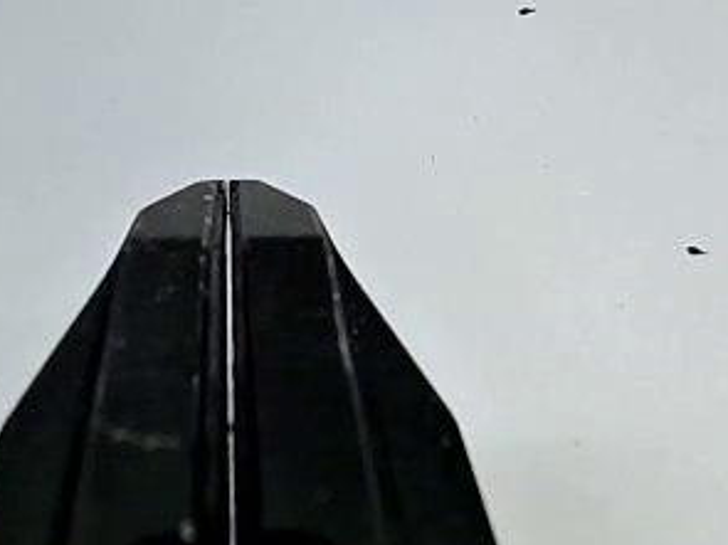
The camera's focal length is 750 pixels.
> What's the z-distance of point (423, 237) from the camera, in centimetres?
13.3
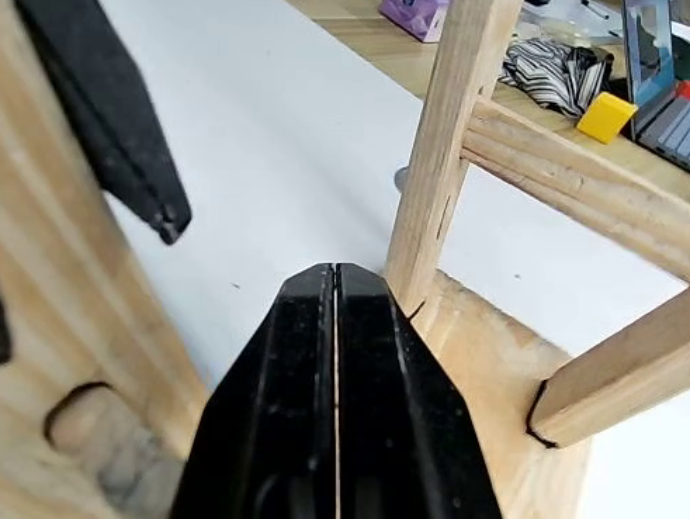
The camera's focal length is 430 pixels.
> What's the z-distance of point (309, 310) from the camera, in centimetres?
7.8
